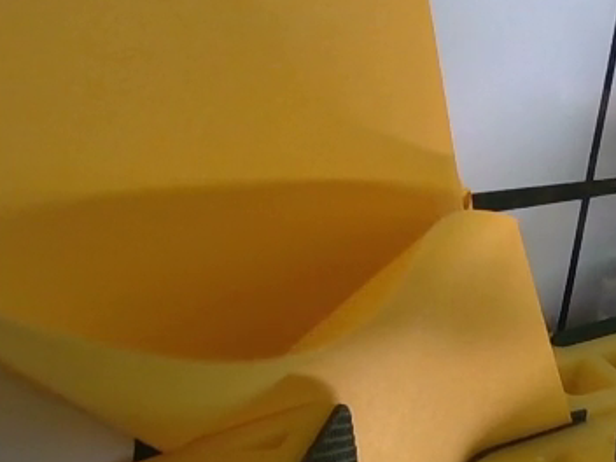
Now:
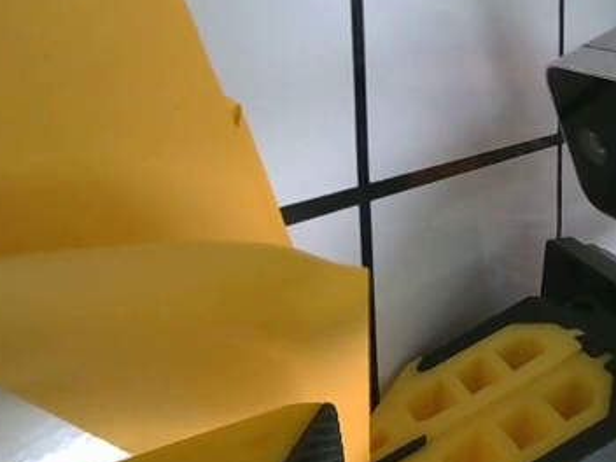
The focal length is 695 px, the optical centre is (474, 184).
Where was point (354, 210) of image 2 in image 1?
[579, 203]
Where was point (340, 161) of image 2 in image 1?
[577, 155]
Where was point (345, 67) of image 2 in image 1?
[600, 67]
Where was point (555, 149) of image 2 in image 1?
out of view
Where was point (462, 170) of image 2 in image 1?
out of view
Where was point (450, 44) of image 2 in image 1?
out of view
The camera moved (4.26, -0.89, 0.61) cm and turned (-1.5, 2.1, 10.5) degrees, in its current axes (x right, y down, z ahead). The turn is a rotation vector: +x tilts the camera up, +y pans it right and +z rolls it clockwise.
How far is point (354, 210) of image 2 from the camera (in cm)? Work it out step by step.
In image 1: (579, 203)
Lens distortion: small
Corrected for the turn = (579, 203) rotated by (1.5, -2.1, -10.5) degrees = (553, 168)
Shift in x = 553 - 354 = 199 px
Pixels from centre = 553 - 474 = 79 px
Depth = (focal length * move right - pixels from centre * move ahead) / shift = (695 * 4.26 - 79 * 0.61) / 199 = (2960.7 - 48.19) / 199 = 2912.51 / 199 = 14.6 cm
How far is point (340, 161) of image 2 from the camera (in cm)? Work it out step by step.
In image 1: (577, 155)
Lens distortion: small
Corrected for the turn = (577, 155) rotated by (1.5, -2.1, -10.5) degrees = (543, 121)
Shift in x = 543 - 340 = 203 px
Pixels from centre = 543 - 474 = 69 px
Depth = (focal length * move right - pixels from centre * move ahead) / shift = (695 * 4.26 - 69 * 0.61) / 203 = (2960.7 - 42.09) / 203 = 2918.61 / 203 = 14.4 cm
